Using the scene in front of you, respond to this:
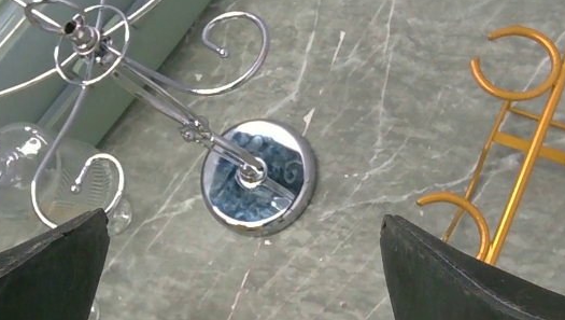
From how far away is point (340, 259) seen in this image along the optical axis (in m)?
0.527

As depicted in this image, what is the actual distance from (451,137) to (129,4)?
415mm

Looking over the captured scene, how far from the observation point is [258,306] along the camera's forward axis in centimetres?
53.6

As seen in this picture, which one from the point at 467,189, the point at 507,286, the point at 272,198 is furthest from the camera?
the point at 272,198

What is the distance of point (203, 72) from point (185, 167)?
0.463 feet

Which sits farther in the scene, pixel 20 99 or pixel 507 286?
pixel 20 99

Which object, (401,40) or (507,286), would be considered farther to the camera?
(401,40)

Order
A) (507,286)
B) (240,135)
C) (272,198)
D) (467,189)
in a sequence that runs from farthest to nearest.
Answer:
(240,135), (272,198), (467,189), (507,286)

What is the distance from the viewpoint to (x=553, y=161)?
0.497m

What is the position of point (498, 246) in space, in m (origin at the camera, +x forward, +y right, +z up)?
(0.185, 0.084, -0.034)

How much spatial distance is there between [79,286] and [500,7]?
584 millimetres

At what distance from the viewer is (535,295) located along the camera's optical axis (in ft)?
0.277

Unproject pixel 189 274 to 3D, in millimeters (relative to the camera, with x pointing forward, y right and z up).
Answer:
(572, -115, -141)

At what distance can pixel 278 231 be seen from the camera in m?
0.557

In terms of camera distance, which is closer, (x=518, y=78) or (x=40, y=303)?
(x=40, y=303)

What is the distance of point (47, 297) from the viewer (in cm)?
10.6

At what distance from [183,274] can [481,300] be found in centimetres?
53.0

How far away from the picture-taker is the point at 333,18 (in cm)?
62.7

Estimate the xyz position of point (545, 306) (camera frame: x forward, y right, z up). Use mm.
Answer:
(78, 43, -24)

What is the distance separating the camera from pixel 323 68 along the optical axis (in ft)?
1.994

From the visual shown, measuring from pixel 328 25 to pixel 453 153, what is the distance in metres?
0.236

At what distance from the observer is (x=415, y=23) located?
0.592m

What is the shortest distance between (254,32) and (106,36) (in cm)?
38.2
